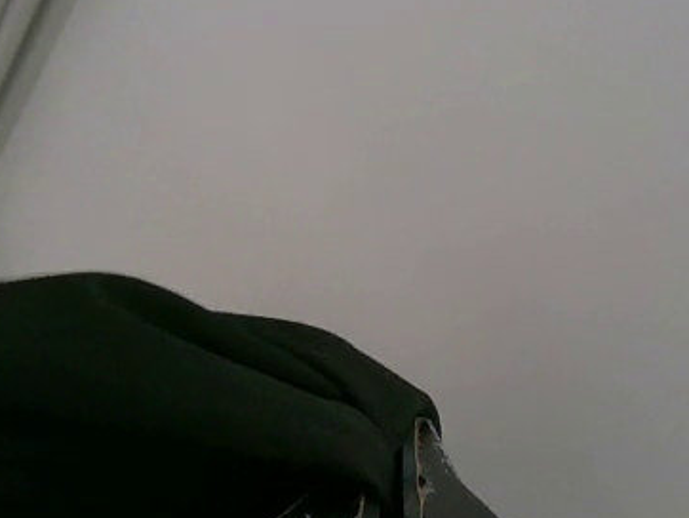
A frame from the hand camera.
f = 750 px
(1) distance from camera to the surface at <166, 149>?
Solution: About 42.0 cm
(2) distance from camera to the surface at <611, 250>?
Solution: About 24.6 cm
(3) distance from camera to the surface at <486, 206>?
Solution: About 28.0 cm
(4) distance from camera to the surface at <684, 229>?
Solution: About 23.1 cm
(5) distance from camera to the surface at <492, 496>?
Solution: About 27.1 cm
